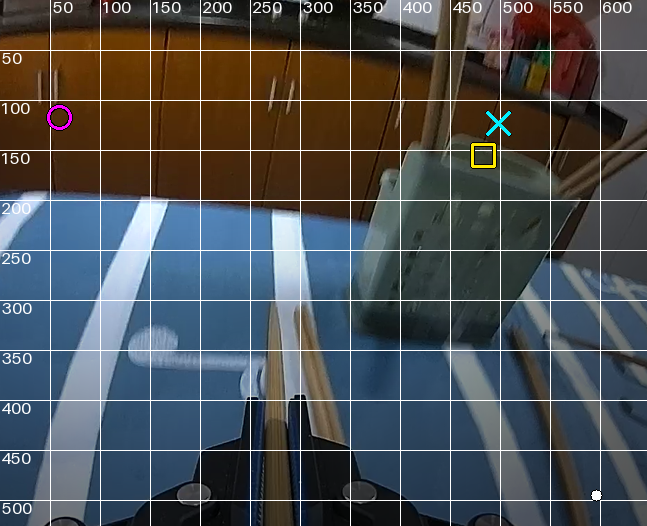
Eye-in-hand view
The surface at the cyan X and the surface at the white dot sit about 1.524m from each other.
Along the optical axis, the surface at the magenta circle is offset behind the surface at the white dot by 0.912m.
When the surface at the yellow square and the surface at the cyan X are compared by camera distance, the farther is the surface at the cyan X.
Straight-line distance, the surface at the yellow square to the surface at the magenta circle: 1.336m.
